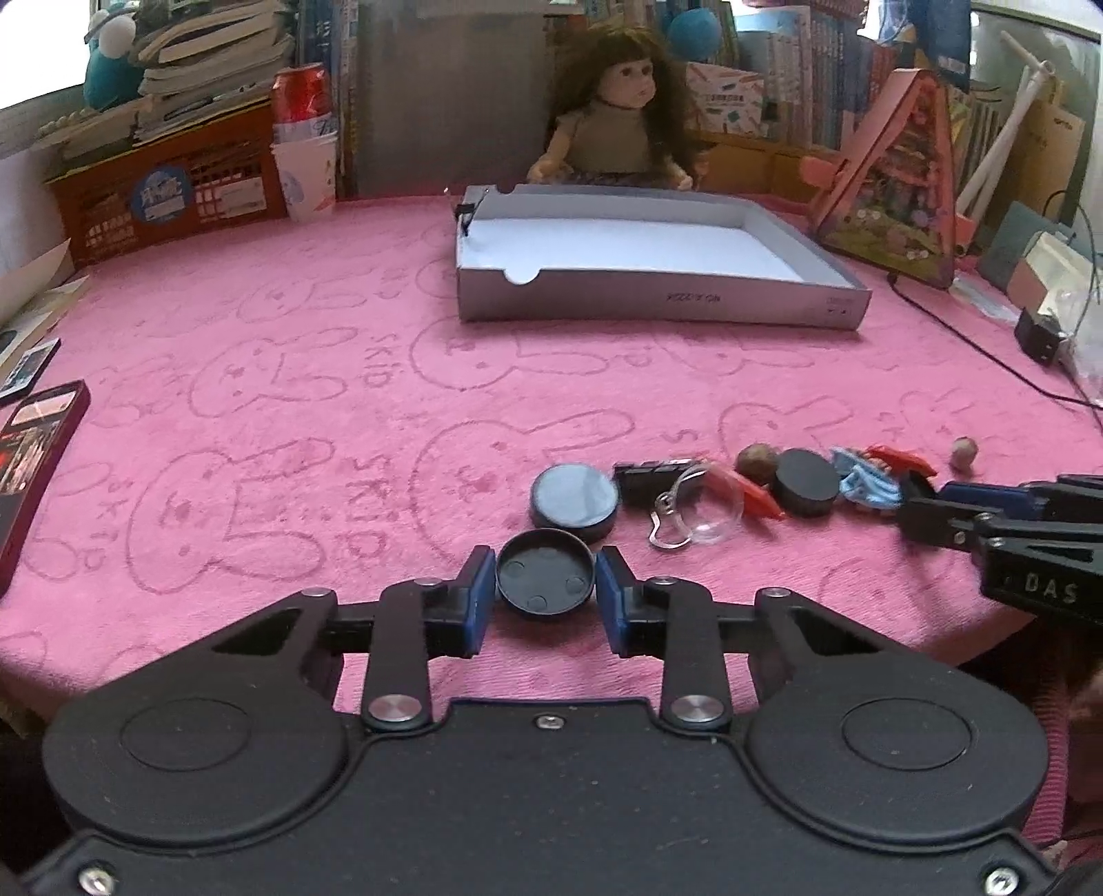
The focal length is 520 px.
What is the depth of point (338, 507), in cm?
19.8
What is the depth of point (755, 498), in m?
0.198
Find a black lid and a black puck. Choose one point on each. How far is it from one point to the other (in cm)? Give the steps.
Black lid: at (576, 499), depth ≈ 19.4 cm
Black puck: at (806, 483), depth ≈ 20.6 cm
Offset in the image plane ≈ 10.3 cm
Depth offset = 20.6 − 19.4 = 1.2 cm
Total distance = √(offset in the image plane² + depth offset²) = √(10.3² + 1.2²) = 10.4 cm
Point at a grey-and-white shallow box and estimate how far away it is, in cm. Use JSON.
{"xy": [538, 253], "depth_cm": 40.6}
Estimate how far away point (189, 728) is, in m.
0.045
